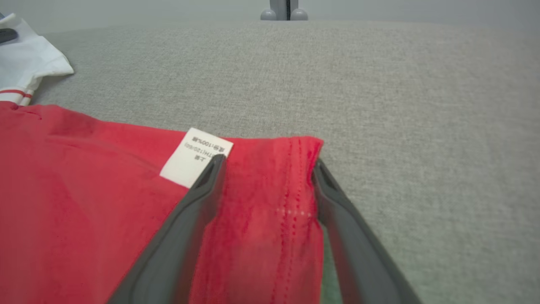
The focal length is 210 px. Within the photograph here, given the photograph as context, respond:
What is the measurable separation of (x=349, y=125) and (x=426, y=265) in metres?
0.077

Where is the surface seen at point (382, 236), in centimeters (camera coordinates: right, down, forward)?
(5.1, 3.8, 9.0)

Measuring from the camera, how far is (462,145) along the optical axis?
0.109 m

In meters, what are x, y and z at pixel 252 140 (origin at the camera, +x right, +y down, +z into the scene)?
(-0.009, -0.005, 0.119)

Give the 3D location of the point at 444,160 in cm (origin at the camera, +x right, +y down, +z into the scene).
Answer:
(9.3, 0.6, 10.6)

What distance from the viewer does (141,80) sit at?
0.169 meters

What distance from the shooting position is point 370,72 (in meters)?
0.147

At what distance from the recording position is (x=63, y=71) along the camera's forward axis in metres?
0.186

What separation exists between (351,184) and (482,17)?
0.528 metres

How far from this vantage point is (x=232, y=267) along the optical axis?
82 mm

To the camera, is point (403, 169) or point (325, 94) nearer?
point (403, 169)

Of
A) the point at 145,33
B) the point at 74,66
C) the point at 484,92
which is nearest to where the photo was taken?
the point at 484,92

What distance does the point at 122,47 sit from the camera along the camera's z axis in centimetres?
21.2

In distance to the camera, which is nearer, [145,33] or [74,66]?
[74,66]

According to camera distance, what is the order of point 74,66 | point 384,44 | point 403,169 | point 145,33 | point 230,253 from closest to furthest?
point 230,253 → point 403,169 → point 384,44 → point 74,66 → point 145,33

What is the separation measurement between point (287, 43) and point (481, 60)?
0.150 meters

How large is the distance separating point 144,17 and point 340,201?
2.278 ft

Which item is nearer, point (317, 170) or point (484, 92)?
point (317, 170)

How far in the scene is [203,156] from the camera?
0.357ft

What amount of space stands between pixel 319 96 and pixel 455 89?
9.1 cm

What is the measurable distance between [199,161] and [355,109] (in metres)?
0.098

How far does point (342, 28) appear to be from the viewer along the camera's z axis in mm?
188

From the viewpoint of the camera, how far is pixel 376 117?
0.125 meters
